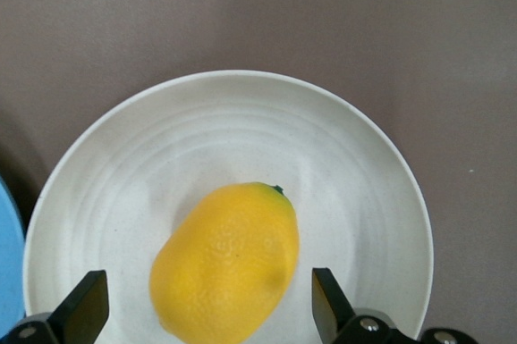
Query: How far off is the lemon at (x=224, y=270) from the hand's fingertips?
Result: The lemon at (x=224, y=270) is 14 mm away.
